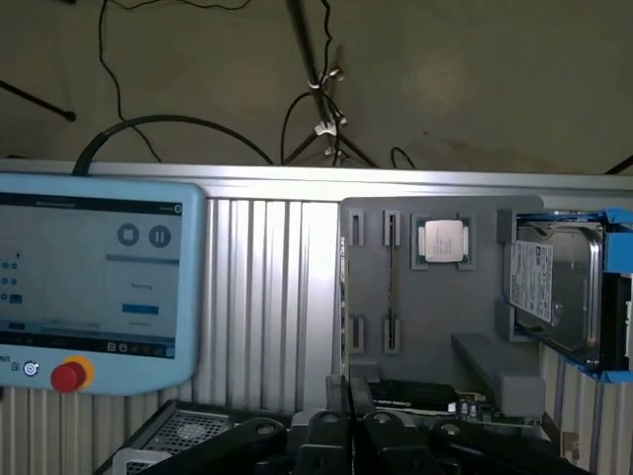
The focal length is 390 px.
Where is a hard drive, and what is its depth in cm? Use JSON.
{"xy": [570, 304], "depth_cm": 28.1}
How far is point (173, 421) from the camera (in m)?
0.41
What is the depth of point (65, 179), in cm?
40.5
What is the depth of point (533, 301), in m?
0.33
